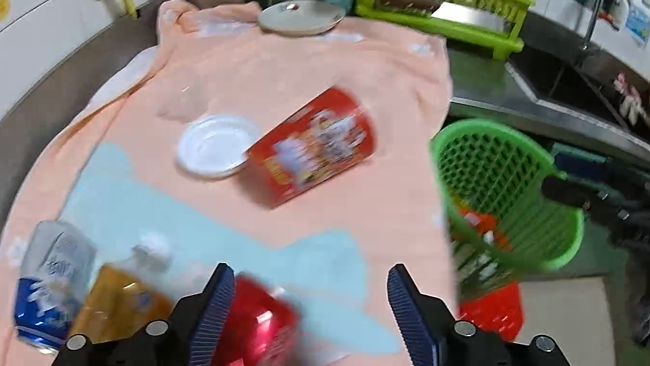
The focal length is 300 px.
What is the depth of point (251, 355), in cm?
13.9
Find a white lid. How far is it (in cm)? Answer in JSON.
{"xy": [215, 145], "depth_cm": 31.9}
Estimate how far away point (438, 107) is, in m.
0.407
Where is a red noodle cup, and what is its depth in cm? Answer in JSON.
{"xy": [316, 147], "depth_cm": 24.1}
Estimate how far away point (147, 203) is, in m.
0.276
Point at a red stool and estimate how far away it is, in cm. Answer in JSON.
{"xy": [491, 310], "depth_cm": 46.9}
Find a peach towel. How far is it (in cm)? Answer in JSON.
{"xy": [309, 84], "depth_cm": 40.6}
